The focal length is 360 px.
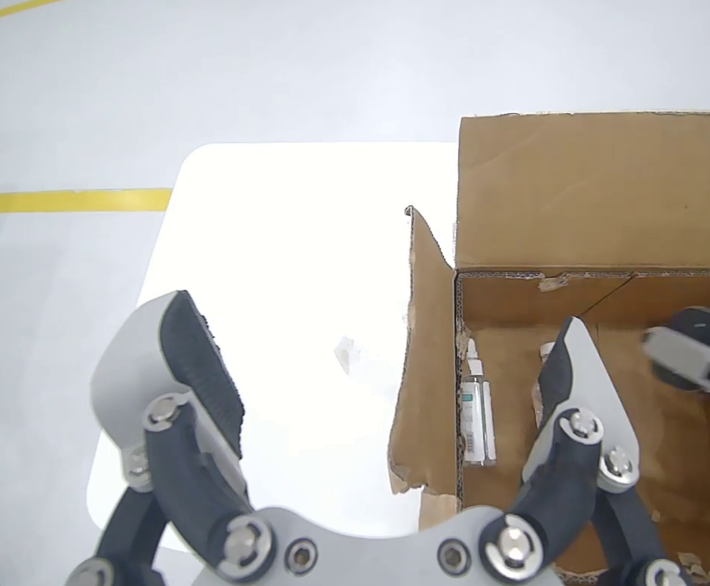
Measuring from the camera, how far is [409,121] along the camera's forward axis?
1.324m

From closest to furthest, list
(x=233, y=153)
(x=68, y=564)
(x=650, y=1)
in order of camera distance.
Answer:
1. (x=233, y=153)
2. (x=68, y=564)
3. (x=650, y=1)

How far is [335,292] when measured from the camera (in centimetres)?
50.2

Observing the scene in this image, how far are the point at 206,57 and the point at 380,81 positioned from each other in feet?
2.679

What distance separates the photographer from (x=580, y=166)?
0.846 ft

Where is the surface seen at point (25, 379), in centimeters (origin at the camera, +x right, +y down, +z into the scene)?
(-114.8, 30.0, 126.1)

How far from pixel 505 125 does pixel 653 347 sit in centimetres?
19.9

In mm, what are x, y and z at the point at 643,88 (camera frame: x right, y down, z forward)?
(1041, -746, 1192)

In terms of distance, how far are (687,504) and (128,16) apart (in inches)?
106.55

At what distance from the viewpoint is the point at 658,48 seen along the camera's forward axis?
4.061 ft

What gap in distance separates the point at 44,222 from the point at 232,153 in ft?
4.453

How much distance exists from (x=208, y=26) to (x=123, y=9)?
0.601 metres

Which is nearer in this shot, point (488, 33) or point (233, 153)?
point (233, 153)

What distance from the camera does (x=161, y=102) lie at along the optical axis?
1.583 m

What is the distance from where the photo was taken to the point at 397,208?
1.727 ft

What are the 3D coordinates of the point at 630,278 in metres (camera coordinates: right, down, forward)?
(0.243, -0.013, 0.295)

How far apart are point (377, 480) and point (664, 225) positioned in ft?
1.260

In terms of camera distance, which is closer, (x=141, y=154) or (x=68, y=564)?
(x=68, y=564)

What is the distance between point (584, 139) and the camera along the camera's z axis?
0.249 meters

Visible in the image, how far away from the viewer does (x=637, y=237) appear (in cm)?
27.1

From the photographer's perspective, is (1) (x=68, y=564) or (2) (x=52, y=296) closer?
(1) (x=68, y=564)

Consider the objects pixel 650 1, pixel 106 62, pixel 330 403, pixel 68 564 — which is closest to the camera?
pixel 330 403

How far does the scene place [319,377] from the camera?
468mm
